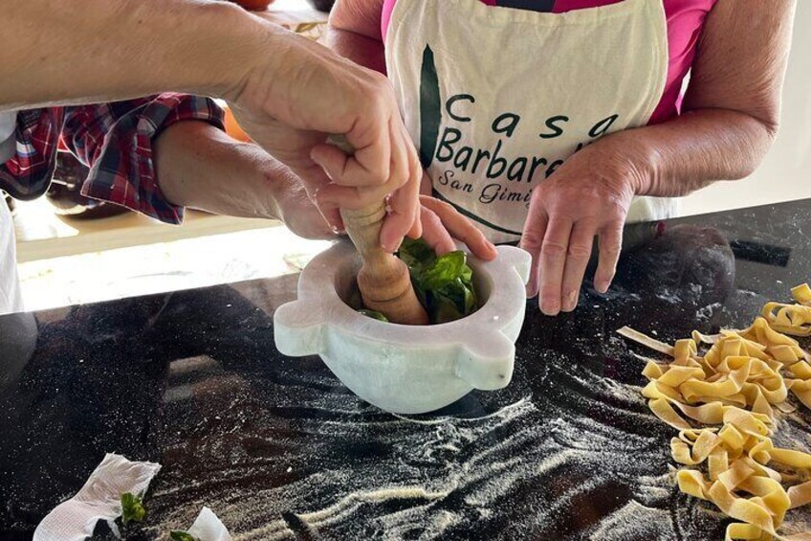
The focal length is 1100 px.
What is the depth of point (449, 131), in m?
1.089
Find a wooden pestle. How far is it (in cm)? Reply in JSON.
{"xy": [380, 264], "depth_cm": 83.1}
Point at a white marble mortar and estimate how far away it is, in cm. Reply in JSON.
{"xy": [402, 347], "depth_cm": 79.7}
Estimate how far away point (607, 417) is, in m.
0.865
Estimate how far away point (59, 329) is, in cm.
94.2
